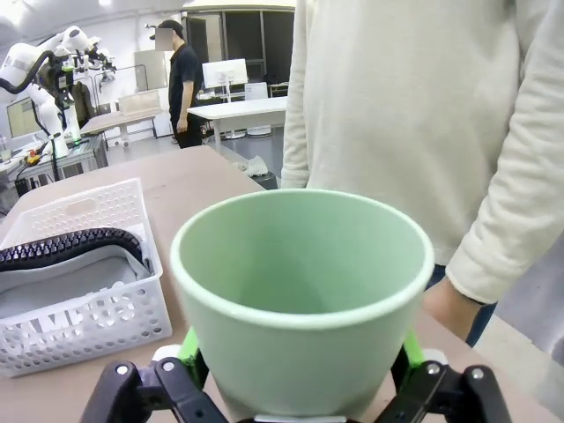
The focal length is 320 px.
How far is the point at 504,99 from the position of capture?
0.248 metres

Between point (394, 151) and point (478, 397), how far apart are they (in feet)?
1.016

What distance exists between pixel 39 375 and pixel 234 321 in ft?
1.074

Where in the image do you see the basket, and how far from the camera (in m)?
(80,326), 0.243 m

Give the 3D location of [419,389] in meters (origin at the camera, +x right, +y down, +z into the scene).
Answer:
(0.044, 0.051, 0.082)

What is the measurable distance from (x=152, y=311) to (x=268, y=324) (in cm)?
23.7

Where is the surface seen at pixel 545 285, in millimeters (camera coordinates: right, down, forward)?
(1327, 315, 1171)

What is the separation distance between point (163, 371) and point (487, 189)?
36.3 cm

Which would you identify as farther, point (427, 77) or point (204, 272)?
point (427, 77)

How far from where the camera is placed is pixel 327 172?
1.457ft

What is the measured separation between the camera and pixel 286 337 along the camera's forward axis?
0.213 ft

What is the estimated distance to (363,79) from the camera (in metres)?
0.335

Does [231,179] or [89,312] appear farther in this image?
[231,179]

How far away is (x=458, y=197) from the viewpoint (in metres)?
0.328

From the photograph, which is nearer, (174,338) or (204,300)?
(204,300)

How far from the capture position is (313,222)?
0.407 feet

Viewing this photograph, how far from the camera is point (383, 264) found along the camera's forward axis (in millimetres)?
110

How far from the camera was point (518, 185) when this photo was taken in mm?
238

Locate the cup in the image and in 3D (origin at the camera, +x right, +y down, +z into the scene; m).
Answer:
(300, 290), at (0.010, 0.030, 0.139)
